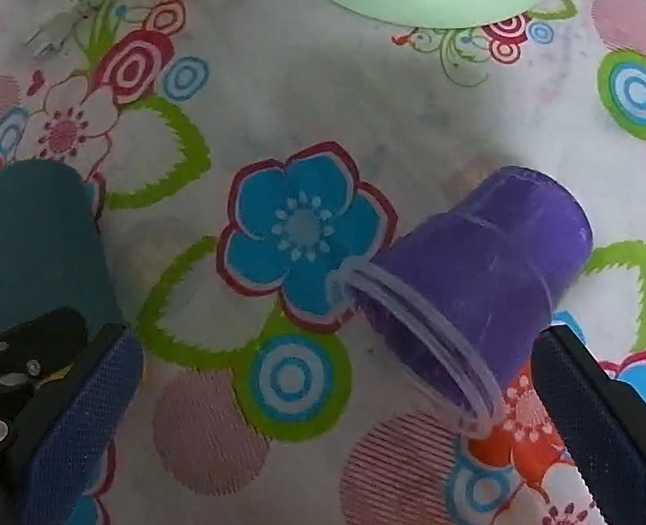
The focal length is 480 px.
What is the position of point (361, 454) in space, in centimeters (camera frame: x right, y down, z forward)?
(1.5, 8.0, 19.0)

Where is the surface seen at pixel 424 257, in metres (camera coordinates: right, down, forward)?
(0.030, -0.001, 0.142)

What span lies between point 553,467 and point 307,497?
0.106 meters

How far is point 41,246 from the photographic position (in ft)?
0.569

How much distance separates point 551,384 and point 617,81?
0.642 feet

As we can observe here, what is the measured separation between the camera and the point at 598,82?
0.693 feet

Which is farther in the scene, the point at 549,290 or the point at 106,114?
the point at 106,114

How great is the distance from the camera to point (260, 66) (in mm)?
232

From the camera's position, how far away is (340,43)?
23.0 centimetres

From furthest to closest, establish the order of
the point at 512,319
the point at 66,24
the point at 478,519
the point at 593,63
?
the point at 66,24 > the point at 593,63 > the point at 478,519 > the point at 512,319

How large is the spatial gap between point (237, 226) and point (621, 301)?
0.589ft

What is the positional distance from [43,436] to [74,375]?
2.1 cm

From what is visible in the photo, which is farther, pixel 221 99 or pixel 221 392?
pixel 221 99

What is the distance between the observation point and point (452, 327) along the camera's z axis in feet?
0.413

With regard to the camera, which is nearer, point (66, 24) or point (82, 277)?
point (82, 277)

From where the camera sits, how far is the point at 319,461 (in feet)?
0.628

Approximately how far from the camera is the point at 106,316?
0.182 metres

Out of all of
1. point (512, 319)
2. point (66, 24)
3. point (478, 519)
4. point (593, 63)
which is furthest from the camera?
point (66, 24)

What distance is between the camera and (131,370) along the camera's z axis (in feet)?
0.348

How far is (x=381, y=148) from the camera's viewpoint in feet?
0.708

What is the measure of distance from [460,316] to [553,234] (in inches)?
1.94

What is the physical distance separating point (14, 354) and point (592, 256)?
22.8 centimetres

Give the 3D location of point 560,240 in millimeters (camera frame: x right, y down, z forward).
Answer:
(79, -6, 148)
